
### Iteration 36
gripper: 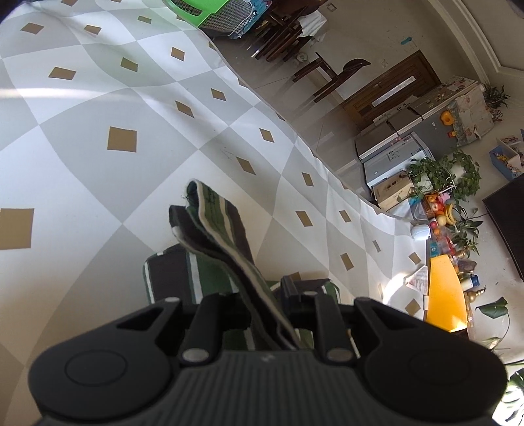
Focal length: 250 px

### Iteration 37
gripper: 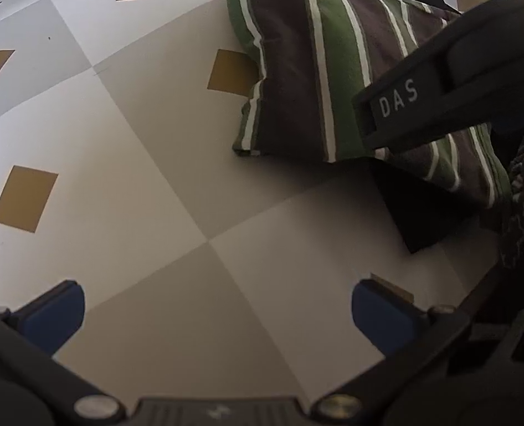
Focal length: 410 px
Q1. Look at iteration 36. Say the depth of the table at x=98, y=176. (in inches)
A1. 9.2 in

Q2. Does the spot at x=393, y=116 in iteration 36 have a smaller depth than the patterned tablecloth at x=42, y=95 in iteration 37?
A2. no

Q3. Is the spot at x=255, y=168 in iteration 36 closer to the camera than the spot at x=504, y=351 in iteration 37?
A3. no

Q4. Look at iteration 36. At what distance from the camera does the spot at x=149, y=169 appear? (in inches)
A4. 11.6 in

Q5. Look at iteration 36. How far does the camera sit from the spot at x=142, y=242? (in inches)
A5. 9.8 in

